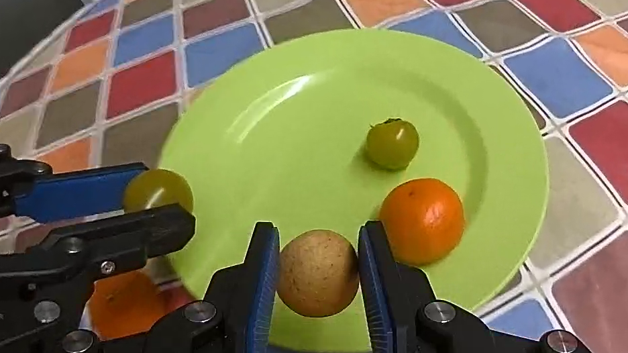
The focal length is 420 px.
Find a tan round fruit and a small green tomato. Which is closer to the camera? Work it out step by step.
Tan round fruit: at (317, 272), depth ~ 11.5 cm
Small green tomato: at (391, 141), depth ~ 21.5 cm
Comparison: 11.5 < 21.5
Closer: tan round fruit
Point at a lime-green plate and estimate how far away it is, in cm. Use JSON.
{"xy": [299, 130], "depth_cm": 25.8}
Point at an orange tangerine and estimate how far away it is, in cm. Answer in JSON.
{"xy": [423, 219], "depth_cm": 16.8}
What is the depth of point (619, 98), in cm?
24.3
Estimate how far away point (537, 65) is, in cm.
27.7
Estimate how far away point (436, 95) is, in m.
0.255
